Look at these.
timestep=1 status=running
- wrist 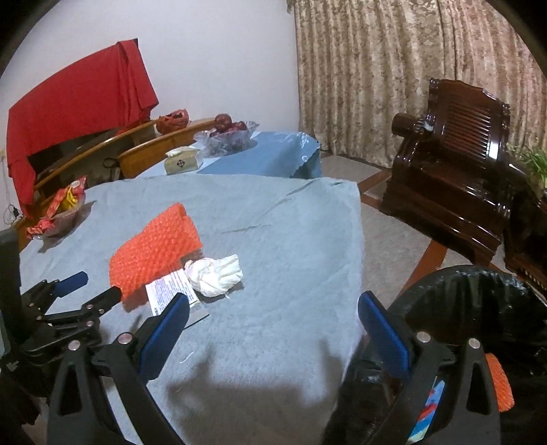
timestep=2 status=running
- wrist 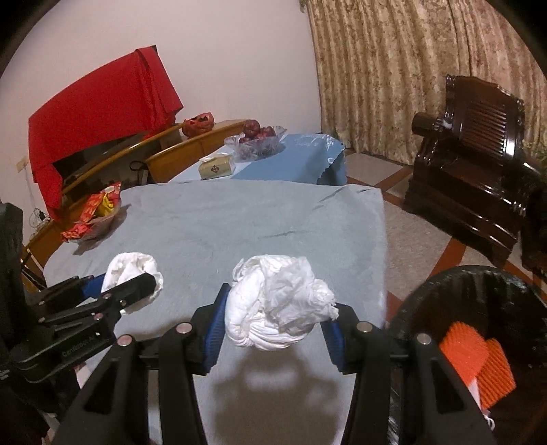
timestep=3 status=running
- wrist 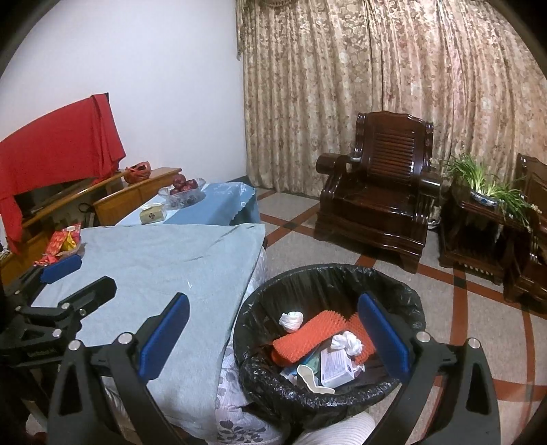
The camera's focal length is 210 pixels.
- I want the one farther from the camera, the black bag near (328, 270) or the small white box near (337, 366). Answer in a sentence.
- Of the pair the black bag near (328, 270) and the small white box near (337, 366), the one farther out is the black bag.
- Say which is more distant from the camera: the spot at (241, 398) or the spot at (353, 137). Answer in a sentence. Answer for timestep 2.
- Comparing the spot at (353, 137) and the spot at (241, 398), the more distant object is the spot at (353, 137).
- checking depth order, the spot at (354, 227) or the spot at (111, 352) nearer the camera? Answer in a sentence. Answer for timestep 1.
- Of the spot at (354, 227) and the spot at (111, 352), the camera is closer to the spot at (111, 352).
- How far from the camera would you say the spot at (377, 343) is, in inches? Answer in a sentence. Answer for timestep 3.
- In camera coordinates, the spot at (377, 343) has a depth of 3.3in.
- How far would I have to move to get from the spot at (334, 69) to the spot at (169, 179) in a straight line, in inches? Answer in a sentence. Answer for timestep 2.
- From the spot at (334, 69) to the spot at (169, 179) it is 81.4in.
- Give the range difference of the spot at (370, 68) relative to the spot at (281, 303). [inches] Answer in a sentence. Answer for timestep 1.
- Compared with the spot at (281, 303), the spot at (370, 68) is farther from the lens by 44.9in.
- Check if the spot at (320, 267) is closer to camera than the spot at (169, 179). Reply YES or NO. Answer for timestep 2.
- YES
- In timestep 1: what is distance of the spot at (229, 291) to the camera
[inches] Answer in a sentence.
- Measured from the camera, the spot at (229, 291) is 9.6in away.
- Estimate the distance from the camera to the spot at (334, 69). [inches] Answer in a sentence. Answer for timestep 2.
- In camera coordinates, the spot at (334, 69) has a depth of 68.6in.
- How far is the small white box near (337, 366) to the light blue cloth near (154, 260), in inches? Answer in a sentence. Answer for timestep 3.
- Taking depth into account, the small white box near (337, 366) and the light blue cloth near (154, 260) are 22.8in apart.
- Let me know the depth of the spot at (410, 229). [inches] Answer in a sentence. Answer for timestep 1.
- The spot at (410, 229) sits 41.4in from the camera.
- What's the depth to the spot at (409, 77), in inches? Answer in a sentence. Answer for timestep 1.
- The estimated depth of the spot at (409, 77) from the camera is 44.5in.
